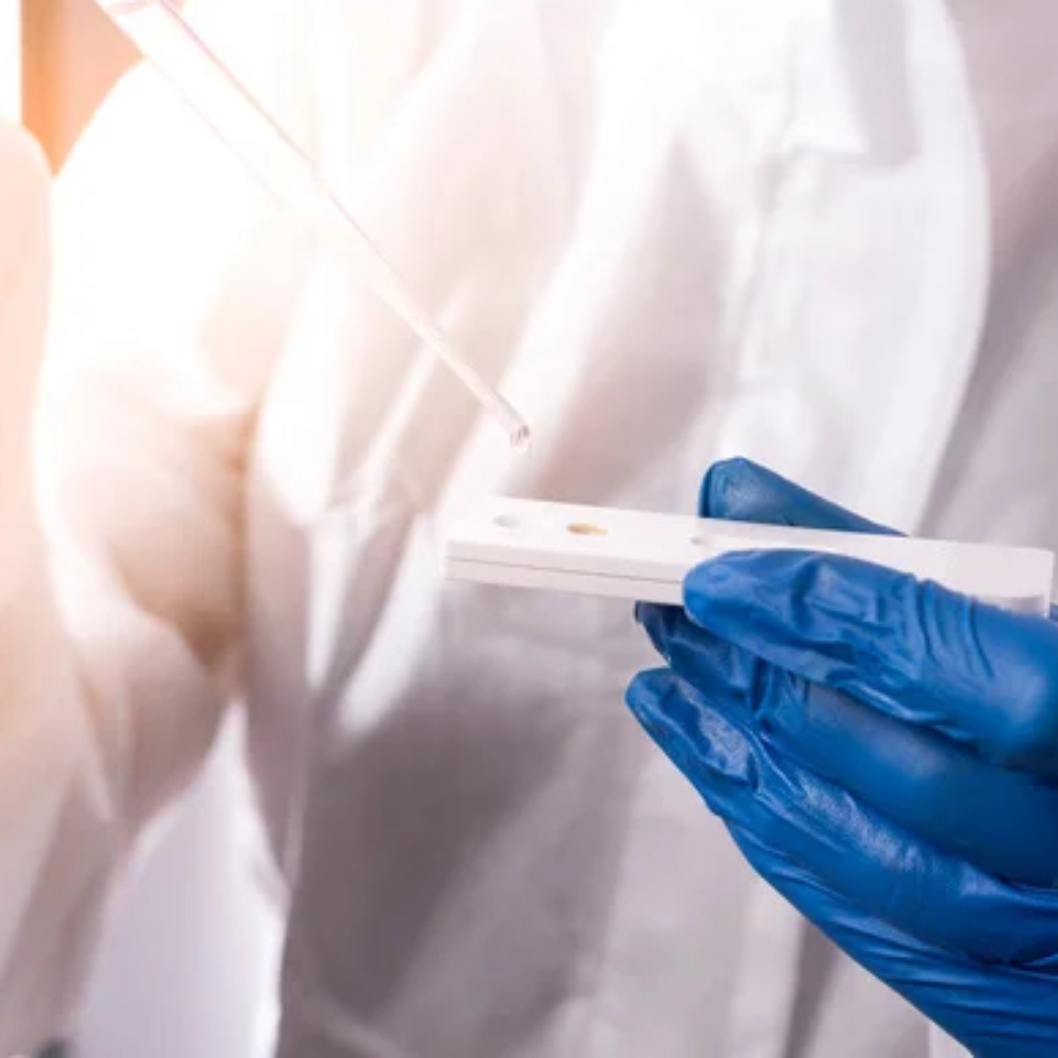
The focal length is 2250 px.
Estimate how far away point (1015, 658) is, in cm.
23.6
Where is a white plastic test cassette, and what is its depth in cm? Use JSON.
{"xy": [693, 541], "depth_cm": 26.2}
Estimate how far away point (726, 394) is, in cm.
30.2
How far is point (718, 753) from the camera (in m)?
0.27
